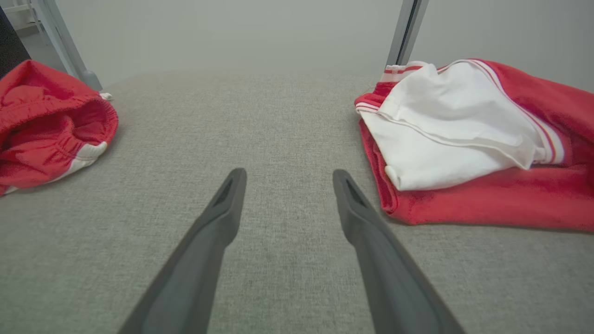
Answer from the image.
Looking at this photo, what's the depth of the garment @ (464, 139)? Round it.
I'd say 7 inches.
What is the distance between the garment @ (464, 139) and point (309, 102), measured point to point? Round it.
approx 7 inches
From the camera's point of view, which is nearer: point (237, 186) or point (494, 105)?
Point (237, 186) is nearer.
Report the depth value at point (442, 123). Round it.
It's about 8 inches away.
Please tell me the depth of point (309, 102) as seen from the camera. Round it.
I'd estimate 12 inches.
Tell which is farther away: point (433, 234) or point (258, 151).
Point (258, 151) is further.
what depth is point (94, 273) at
Round it.
I'd estimate 5 inches.
